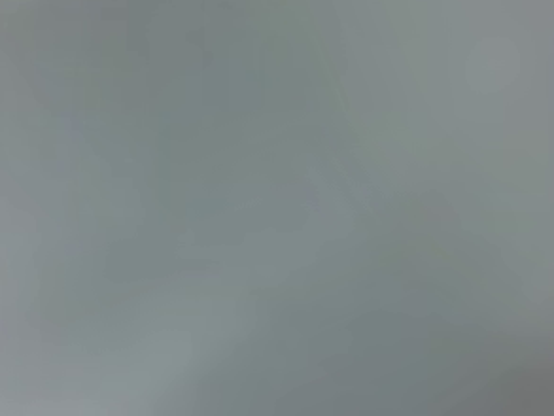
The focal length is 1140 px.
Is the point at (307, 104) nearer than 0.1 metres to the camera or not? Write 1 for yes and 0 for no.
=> 0
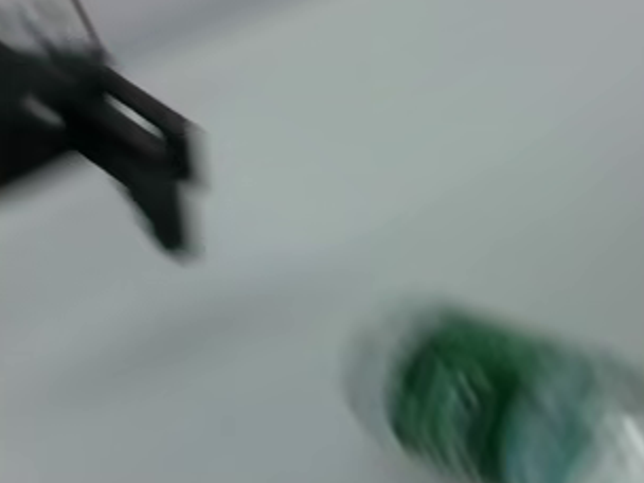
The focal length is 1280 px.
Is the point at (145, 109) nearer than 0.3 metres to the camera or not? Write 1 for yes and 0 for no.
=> 0
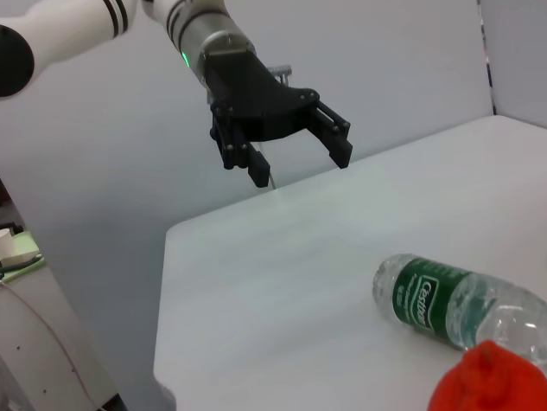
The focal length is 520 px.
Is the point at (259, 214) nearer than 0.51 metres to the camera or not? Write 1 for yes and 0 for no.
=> 0
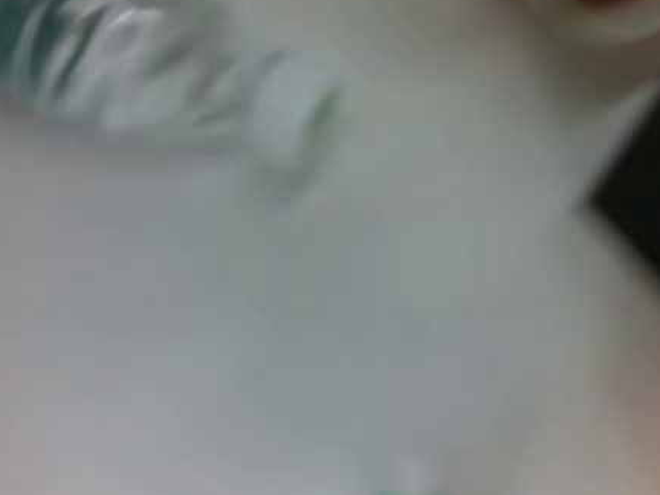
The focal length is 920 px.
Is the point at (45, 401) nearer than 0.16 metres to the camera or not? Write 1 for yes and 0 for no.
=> 0
